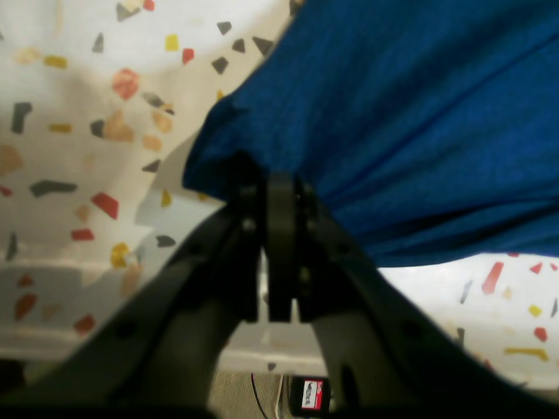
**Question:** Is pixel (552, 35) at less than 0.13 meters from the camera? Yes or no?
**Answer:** No.

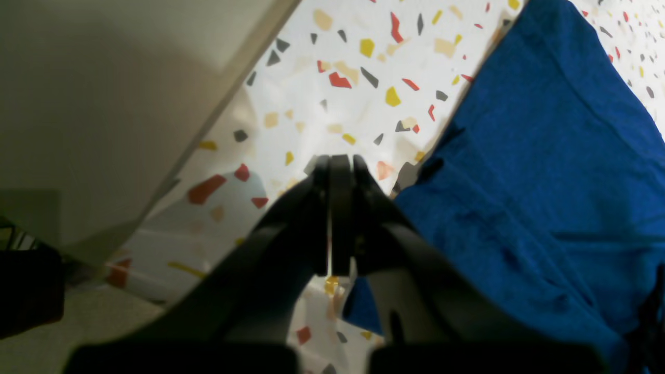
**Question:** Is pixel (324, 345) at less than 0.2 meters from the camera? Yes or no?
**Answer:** Yes.

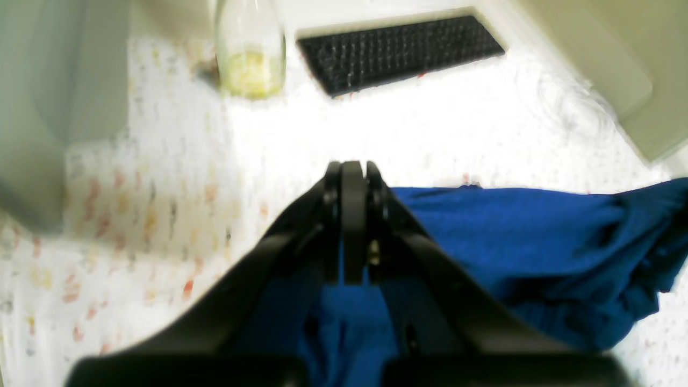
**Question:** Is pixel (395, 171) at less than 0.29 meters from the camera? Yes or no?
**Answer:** No.

